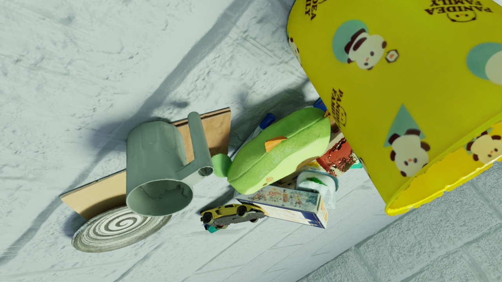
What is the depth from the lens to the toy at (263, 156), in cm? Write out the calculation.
Edge pixels: (218, 176), (329, 116)
Real size across the line of sight ≈ 20.8 cm
Size in pixels = √((329 − 218)² + (176 − 116)²) = 126 px
Focal length ≈ 360 px
Distance from the camera = focal length × real size / size in pixels = 360 × 20.8 / 126 = 59.4 cm
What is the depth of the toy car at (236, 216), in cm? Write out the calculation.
Edge pixels: (202, 221), (262, 208)
Real size across the line of sight ≈ 13.8 cm
Size in pixels = √((262 − 202)² + (221 − 208)²) = 61 px
Distance from the camera = focal length × real size / size in pixels = 360 × 13.8 / 61 = 81.4 cm
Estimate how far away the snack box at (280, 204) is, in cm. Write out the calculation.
Edge pixels: (234, 192), (327, 212)
Real size across the line of sight ≈ 21.4 cm
Size in pixels = √((327 − 234)² + (212 − 192)²) = 95 px
Distance from the camera = focal length × real size / size in pixels = 360 × 21.4 / 95 = 81.1 cm
